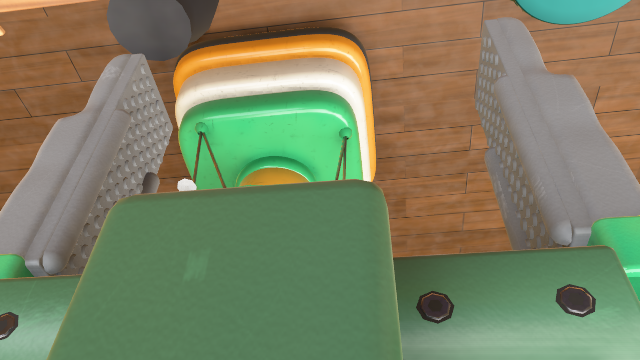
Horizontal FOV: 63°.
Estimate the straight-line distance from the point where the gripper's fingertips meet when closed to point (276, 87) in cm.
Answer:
94.1

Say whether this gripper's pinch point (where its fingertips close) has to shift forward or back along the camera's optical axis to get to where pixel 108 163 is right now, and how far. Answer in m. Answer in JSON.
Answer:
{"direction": "back", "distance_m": 0.036}

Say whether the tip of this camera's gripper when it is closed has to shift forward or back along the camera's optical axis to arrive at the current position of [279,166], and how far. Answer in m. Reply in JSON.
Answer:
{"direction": "forward", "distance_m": 0.938}

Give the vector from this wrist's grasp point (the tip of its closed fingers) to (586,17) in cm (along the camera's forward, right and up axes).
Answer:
(12.0, 14.2, 5.6)

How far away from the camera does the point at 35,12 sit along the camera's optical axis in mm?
1205

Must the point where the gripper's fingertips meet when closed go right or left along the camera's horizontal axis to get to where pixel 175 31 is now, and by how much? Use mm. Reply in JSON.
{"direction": "left", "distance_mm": 44}

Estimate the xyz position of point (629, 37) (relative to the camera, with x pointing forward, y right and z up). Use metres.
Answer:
(1.245, 0.737, 0.339)

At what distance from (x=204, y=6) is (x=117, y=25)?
0.03 meters

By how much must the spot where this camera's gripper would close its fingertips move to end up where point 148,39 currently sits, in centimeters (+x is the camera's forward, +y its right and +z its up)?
(1.2, -5.3, 1.5)

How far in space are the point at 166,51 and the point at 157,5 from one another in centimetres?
1.6

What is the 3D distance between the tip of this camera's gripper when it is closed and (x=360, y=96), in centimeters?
97.2

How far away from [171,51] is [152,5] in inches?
0.63

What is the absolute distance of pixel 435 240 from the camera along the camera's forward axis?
1.78 meters

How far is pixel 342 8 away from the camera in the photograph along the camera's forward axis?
119.6 cm

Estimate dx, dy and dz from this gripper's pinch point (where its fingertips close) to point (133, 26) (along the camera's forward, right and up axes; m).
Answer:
(0.009, -0.057, 0.018)

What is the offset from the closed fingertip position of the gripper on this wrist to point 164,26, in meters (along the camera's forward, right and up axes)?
(0.009, -0.047, 0.018)

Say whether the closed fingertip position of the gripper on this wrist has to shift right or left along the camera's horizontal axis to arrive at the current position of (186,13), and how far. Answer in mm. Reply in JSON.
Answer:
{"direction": "left", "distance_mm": 40}

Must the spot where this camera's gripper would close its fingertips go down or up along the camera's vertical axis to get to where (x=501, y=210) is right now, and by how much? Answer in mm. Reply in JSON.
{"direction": "down", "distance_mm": 37}

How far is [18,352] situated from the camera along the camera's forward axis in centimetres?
7.1

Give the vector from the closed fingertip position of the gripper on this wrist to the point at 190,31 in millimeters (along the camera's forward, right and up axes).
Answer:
(10, -39, 17)
